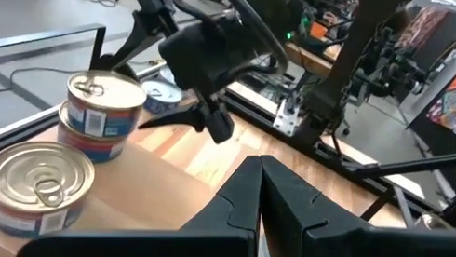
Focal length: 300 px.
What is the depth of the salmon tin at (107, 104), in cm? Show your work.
True size ≈ 7.7 cm
Edges: (69, 104), (142, 104)
Size in pixels = 142 - 69 = 73 px
Distance from the camera = focal length · true size / size in pixels = 300 · 7.7 / 73 = 31.6 cm
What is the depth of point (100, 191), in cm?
33.5
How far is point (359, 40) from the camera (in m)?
0.55
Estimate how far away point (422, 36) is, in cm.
464.1
